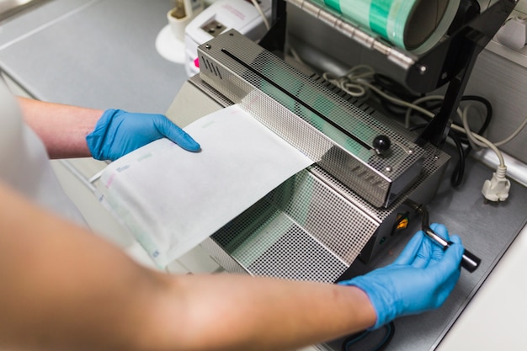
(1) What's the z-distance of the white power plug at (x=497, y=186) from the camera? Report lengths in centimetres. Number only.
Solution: 108.7
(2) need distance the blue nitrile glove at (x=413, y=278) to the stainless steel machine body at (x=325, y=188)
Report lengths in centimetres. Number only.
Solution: 17.4
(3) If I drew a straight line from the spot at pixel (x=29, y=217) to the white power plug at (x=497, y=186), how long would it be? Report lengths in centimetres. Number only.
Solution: 70.2
